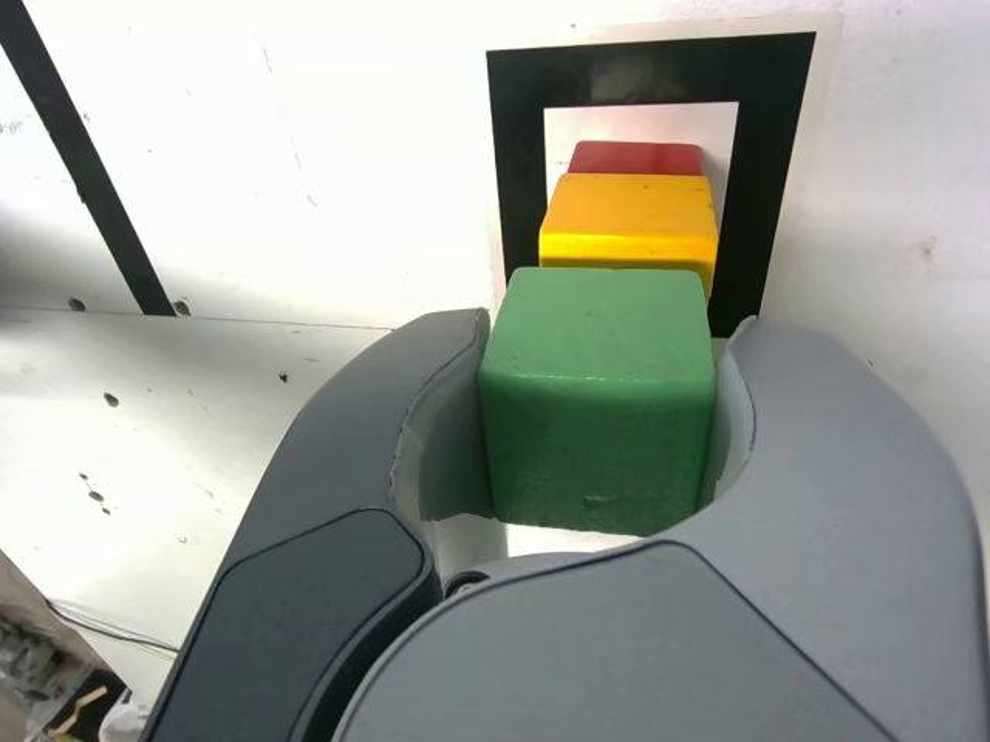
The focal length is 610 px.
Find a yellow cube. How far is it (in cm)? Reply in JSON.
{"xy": [607, 220], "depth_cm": 14.2}
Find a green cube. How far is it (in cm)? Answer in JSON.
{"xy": [582, 421], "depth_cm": 10.1}
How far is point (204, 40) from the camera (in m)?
0.212
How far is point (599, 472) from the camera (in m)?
0.107
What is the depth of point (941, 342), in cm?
21.8
